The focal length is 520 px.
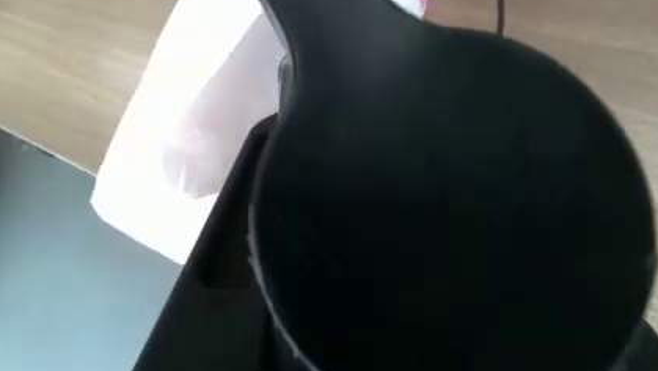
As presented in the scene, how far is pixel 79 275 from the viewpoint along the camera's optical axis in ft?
4.681

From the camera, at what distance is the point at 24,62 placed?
0.634m

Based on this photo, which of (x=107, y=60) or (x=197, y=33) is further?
(x=107, y=60)

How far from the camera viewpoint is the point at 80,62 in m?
0.593

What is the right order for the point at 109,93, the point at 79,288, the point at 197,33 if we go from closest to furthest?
the point at 197,33
the point at 109,93
the point at 79,288

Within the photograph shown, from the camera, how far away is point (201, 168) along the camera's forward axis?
1.518ft

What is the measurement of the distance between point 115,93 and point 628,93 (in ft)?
1.626

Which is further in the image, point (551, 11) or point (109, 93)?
point (109, 93)

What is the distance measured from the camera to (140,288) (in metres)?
1.342

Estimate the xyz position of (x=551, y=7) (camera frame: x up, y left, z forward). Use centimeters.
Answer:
(14.4, -17.9, 40.2)

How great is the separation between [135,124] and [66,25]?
1.127 feet

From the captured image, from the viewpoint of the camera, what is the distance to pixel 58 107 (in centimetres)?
58.2

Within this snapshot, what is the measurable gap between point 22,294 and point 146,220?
4.515 ft

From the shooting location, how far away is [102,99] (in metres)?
0.559

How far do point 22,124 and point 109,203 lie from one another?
1.015 feet

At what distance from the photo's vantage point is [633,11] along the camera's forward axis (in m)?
0.379

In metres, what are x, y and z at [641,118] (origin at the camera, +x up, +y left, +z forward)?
(0.047, -0.220, 0.357)

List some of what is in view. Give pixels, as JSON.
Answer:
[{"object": "container", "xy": [190, 126]}]
